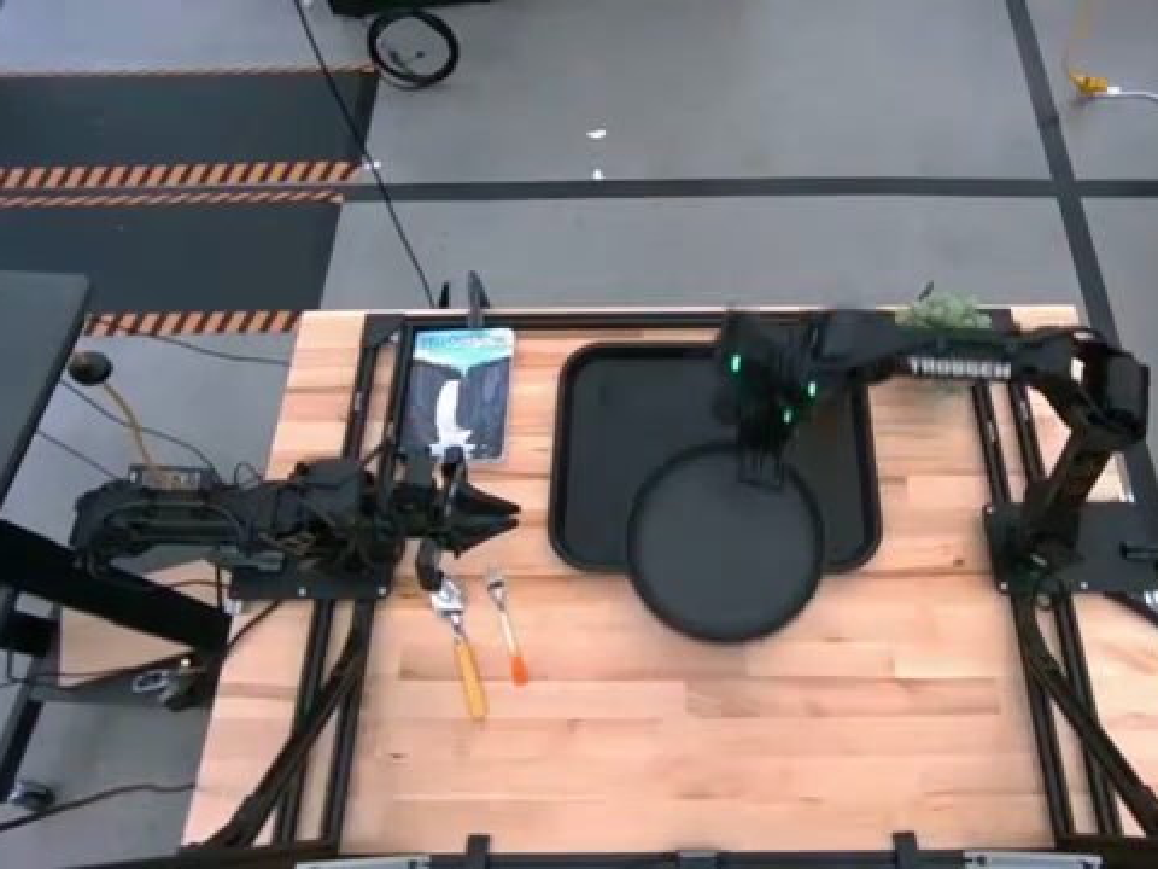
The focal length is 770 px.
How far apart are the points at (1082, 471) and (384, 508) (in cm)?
75.1
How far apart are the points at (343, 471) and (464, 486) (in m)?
0.137
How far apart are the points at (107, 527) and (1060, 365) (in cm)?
100.1
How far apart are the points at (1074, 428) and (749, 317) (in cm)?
32.0
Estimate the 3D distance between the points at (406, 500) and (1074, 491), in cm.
72.9
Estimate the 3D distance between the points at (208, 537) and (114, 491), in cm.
10.7
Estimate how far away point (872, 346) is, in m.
0.727
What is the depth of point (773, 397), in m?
0.842
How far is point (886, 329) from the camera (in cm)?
73.4
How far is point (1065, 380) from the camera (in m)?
0.668
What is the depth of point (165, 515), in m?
0.847
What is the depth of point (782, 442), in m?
0.893
